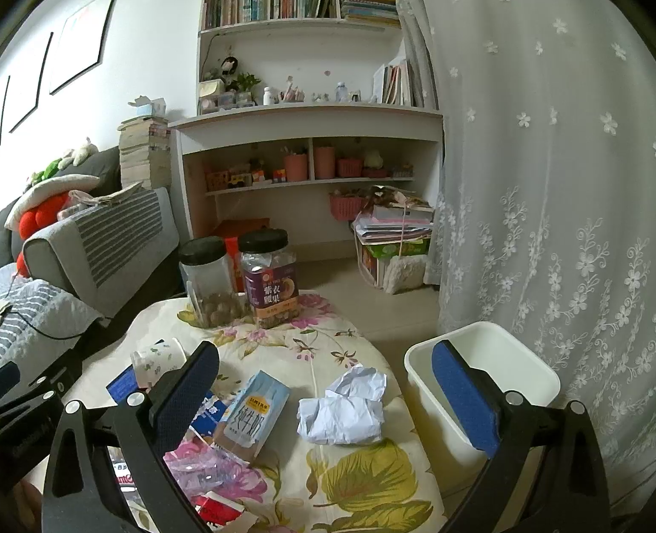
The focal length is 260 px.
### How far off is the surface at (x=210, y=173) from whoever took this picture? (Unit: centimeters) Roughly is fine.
103 cm

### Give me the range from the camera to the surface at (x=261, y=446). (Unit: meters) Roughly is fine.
0.23 m

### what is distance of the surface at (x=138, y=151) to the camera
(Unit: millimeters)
804 mm

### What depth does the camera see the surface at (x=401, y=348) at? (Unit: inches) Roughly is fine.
30 in

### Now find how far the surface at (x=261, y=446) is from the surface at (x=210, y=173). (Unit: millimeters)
1108 mm

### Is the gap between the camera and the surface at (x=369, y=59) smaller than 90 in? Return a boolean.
true

